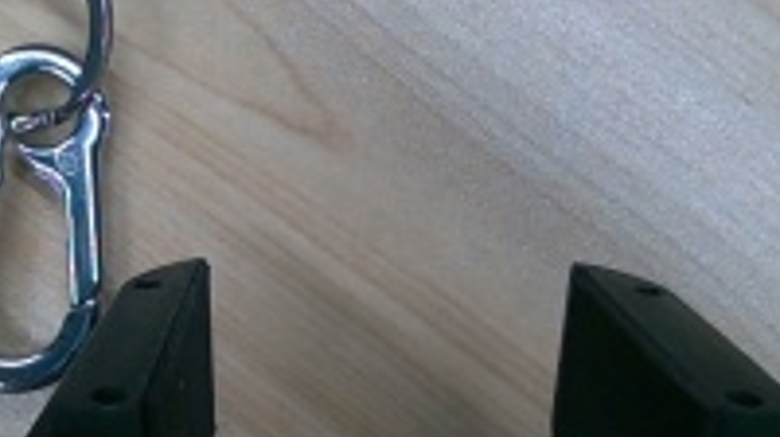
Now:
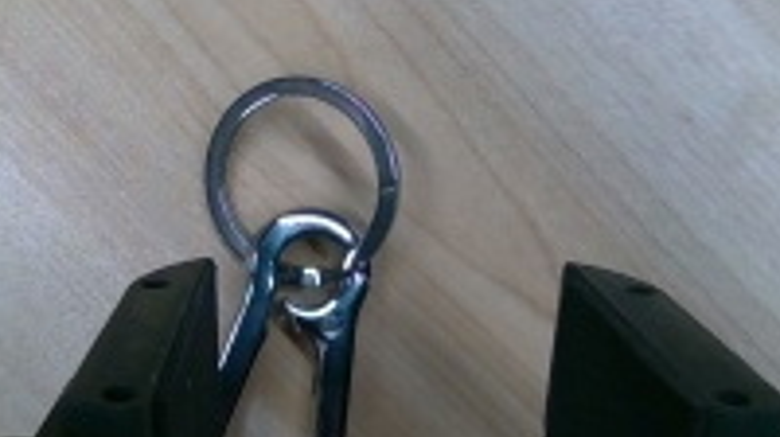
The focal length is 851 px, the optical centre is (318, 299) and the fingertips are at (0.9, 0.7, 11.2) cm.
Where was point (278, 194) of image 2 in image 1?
out of view
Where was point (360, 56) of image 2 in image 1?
out of view
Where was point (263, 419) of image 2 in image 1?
[9, 271]
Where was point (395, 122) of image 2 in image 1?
out of view
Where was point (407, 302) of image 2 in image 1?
[153, 136]
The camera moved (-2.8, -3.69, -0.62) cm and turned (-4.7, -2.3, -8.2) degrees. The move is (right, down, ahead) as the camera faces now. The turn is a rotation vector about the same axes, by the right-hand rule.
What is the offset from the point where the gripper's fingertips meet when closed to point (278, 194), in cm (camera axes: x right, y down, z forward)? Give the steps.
In image 1: out of view, so can't triangulate
Depth ≈ 12.9 cm
Right of the camera = (x - centre x) · depth / focal length = (278 - 318) · 12.9 / 851 = -0.6 cm
Down from the camera = (y - centre y) · depth / focal length = (194 - 299) · 12.9 / 851 = -1.6 cm
From the fingertips = (right, down, depth) - fingertips = (-0.6, -1.6, 12.9) - (0.9, 0.7, 11.2) = (-1.5, -2.3, 1.7) cm
Between the fingers? no
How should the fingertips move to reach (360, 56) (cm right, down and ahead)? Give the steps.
In image 1: out of view, so can't triangulate
Depth ≈ 12.7 cm
Right of the camera = (x - centre x) · depth / focal length = (360 - 318) · 12.7 / 851 = 0.6 cm
Down from the camera = (y - centre y) · depth / focal length = (56 - 299) · 12.7 / 851 = -3.6 cm
From the fingertips = (right, down, depth) - fingertips = (0.6, -3.6, 12.7) - (0.9, 0.7, 11.2) = (-0.3, -4.3, 1.5) cm
Between the fingers? no
